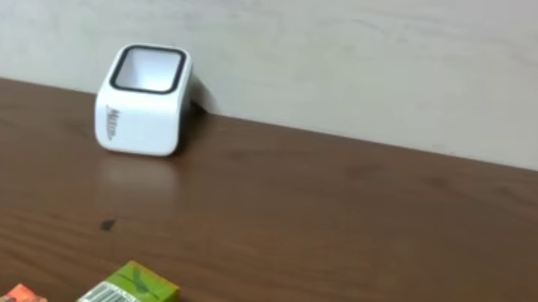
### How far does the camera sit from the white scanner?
around 19.1 inches

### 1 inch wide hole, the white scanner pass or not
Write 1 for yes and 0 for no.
0

